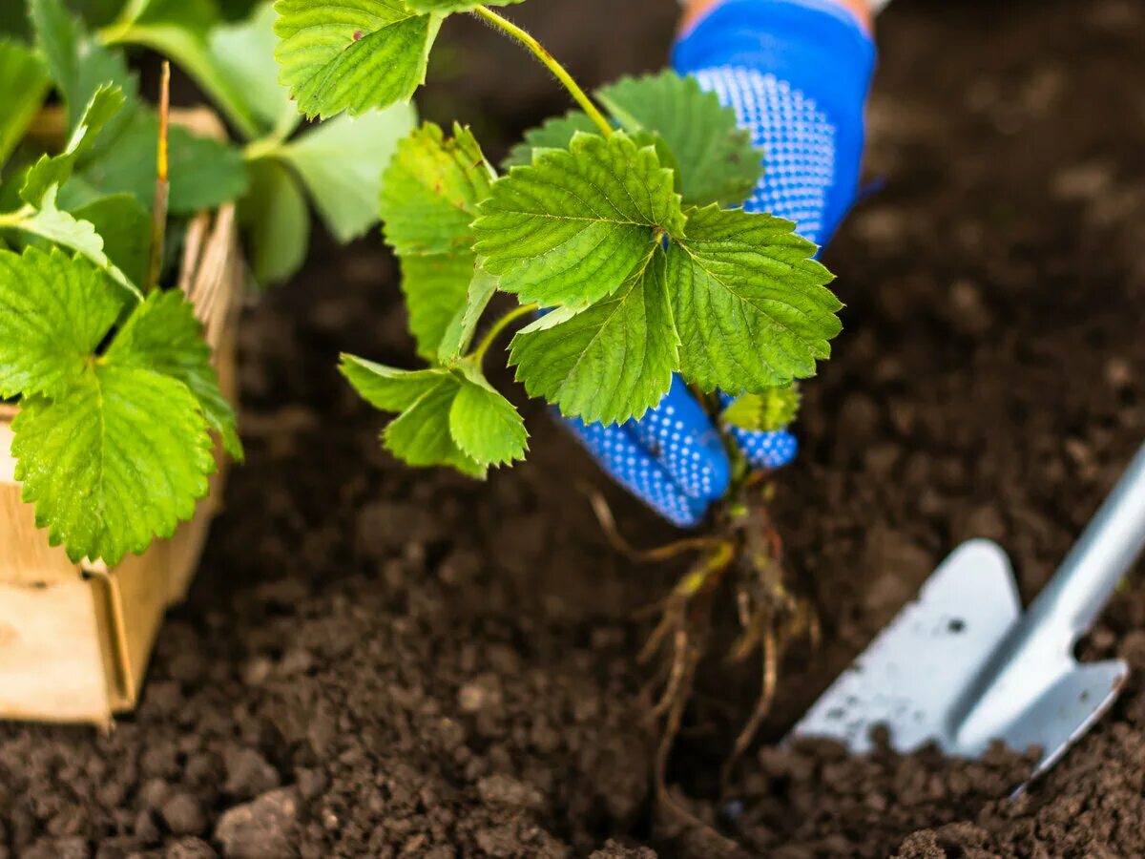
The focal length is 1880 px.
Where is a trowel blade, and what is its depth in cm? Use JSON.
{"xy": [923, 657], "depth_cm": 74.9}
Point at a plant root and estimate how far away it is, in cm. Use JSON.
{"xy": [693, 625], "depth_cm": 74.7}
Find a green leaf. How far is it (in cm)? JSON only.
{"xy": [434, 225], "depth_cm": 63.1}
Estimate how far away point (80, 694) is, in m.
0.691
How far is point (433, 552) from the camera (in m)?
0.790
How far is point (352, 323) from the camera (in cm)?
89.7
